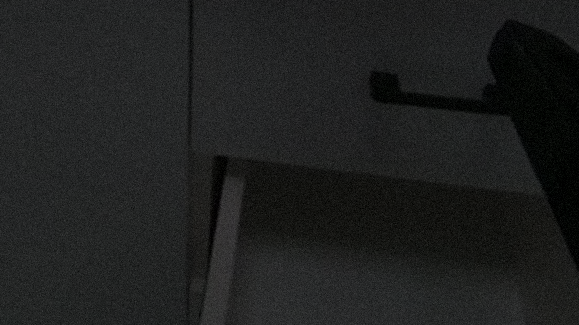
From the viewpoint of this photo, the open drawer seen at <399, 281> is 724 millimetres away.
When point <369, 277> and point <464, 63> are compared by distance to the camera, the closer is point <464, 63>.
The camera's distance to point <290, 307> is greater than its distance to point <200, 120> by 143 millimetres.
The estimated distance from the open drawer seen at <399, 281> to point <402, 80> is 278 millimetres.
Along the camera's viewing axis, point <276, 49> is 494 millimetres out.
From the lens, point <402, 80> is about 512 millimetres away.
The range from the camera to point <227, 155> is 621 millimetres.
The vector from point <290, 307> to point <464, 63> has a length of 310 millimetres.
